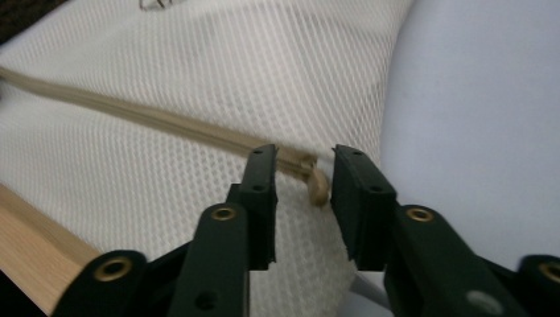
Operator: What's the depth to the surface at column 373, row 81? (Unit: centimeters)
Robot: 16.2 cm
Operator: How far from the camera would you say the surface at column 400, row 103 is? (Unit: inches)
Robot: 6.6 in
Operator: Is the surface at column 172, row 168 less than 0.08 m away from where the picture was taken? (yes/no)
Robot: no
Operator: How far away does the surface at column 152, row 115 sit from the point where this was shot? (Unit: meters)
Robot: 0.181 m
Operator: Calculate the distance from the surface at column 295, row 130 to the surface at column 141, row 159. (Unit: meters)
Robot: 0.097 m
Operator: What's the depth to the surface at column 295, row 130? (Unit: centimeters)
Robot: 13.7 cm
